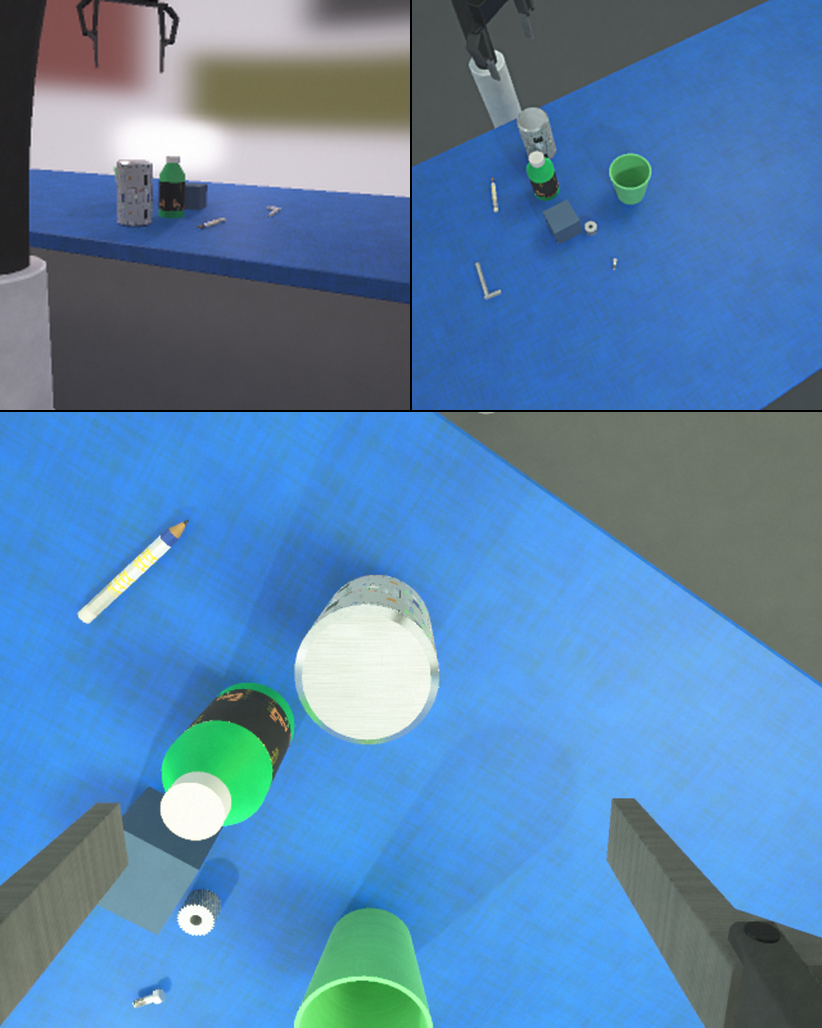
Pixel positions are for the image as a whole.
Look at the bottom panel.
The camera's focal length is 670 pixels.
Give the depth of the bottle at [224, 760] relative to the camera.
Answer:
33.4 cm
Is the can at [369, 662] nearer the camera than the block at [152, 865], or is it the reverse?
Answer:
The can
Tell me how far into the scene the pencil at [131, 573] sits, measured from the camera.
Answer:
39.8 cm
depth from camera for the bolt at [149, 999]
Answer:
49.8 cm
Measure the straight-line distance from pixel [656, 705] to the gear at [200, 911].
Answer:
33.6 cm
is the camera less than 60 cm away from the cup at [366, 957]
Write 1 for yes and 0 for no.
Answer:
1
